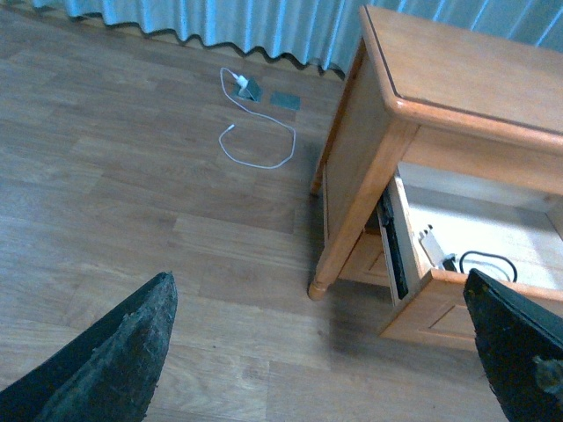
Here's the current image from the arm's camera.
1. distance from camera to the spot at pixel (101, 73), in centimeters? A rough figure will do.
129 centimeters
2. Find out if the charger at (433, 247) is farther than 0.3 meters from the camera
Yes
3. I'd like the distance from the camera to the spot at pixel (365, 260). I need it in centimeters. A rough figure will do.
66 centimeters
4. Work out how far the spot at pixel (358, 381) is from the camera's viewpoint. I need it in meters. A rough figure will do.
0.68 meters
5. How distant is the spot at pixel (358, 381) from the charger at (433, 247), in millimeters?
338 millimeters
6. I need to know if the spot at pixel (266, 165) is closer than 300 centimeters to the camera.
Yes
